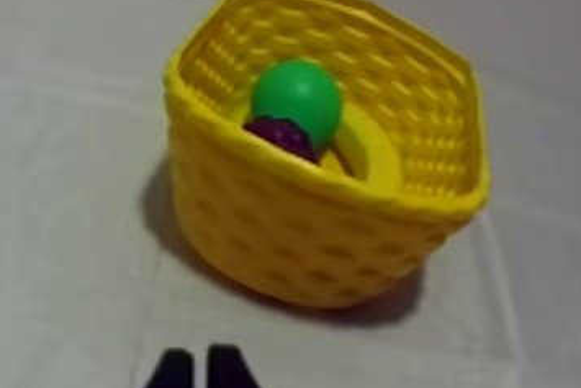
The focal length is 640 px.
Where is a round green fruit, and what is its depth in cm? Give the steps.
Location: (293, 99)
Edges: (261, 77), (339, 118)
Apparent size = sqrt((339 - 261)^2 + (118 - 77)^2) = 88 px
Physical size ≈ 5.9 cm
Distance = focal length * physical size / apparent size = 640 * 5.9 / 88 = 42.9 cm
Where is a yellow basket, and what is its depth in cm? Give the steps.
Location: (321, 216)
Edges: (168, 65), (458, 230)
Apparent size = sqrt((458 - 168)^2 + (230 - 65)^2) = 334 px
Physical size ≈ 16.3 cm
Distance = focal length * physical size / apparent size = 640 * 16.3 / 334 = 31.2 cm
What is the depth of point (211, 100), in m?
0.40
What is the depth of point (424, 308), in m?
0.38
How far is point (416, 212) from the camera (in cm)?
28.1
